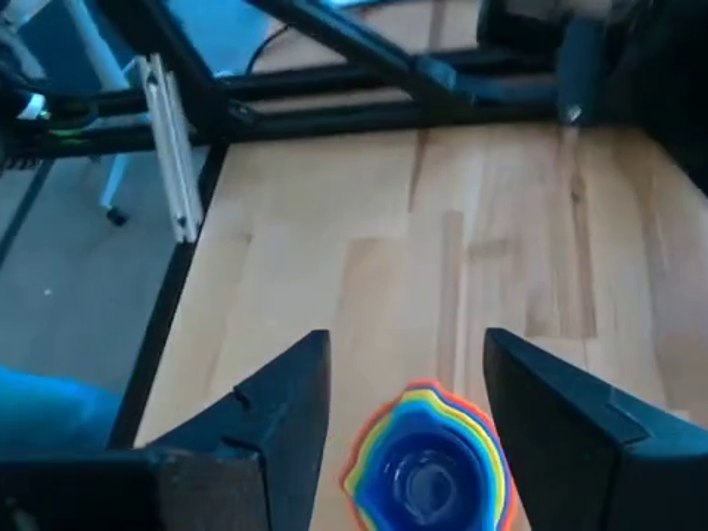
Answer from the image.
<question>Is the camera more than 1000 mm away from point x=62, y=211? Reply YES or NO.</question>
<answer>YES</answer>
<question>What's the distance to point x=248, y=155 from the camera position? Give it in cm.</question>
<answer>45.7 cm</answer>
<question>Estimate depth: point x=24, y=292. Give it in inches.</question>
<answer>67.0 in</answer>
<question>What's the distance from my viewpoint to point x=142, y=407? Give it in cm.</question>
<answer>36.5 cm</answer>
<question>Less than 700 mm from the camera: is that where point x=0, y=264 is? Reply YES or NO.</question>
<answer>NO</answer>
